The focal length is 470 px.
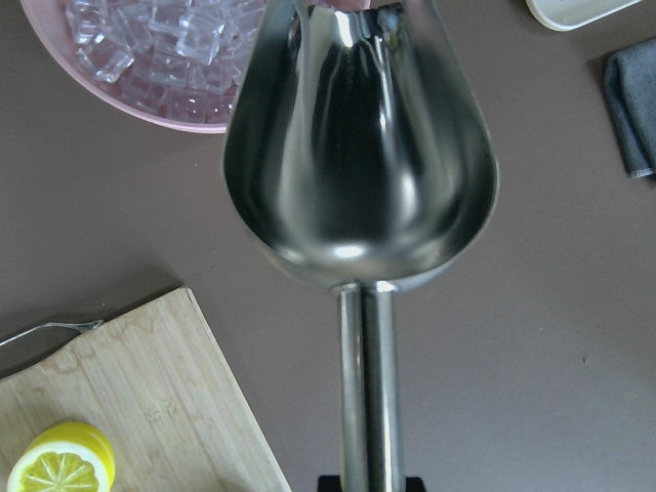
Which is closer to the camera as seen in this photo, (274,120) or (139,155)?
(274,120)

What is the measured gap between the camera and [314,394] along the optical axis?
36.6 cm

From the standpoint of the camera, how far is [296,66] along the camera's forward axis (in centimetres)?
11.2

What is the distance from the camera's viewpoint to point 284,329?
0.364m

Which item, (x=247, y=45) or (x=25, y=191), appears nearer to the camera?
(x=247, y=45)

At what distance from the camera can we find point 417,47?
0.111 metres

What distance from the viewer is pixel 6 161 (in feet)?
1.087

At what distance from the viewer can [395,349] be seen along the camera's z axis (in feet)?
0.348

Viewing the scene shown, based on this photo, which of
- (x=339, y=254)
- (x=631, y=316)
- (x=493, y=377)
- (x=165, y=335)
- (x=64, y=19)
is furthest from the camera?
(x=631, y=316)

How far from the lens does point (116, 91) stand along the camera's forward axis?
286mm

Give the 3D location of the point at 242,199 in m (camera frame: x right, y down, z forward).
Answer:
(-0.022, -0.011, 0.119)

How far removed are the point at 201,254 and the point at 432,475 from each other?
0.254m

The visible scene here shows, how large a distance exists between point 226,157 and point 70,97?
28.1 cm

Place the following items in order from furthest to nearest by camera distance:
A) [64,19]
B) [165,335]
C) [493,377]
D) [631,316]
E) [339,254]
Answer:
[631,316]
[493,377]
[165,335]
[64,19]
[339,254]

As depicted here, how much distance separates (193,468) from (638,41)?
52.2 centimetres

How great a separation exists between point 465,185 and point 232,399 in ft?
0.909

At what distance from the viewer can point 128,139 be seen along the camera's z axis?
347 millimetres

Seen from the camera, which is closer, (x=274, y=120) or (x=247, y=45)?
(x=274, y=120)

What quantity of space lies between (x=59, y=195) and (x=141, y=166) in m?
0.060

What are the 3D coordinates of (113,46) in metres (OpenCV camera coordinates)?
(-0.130, -0.119, 0.285)

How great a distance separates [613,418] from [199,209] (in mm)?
396

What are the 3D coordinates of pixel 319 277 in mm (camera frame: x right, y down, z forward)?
(-2, 8, 111)

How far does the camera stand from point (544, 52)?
415mm
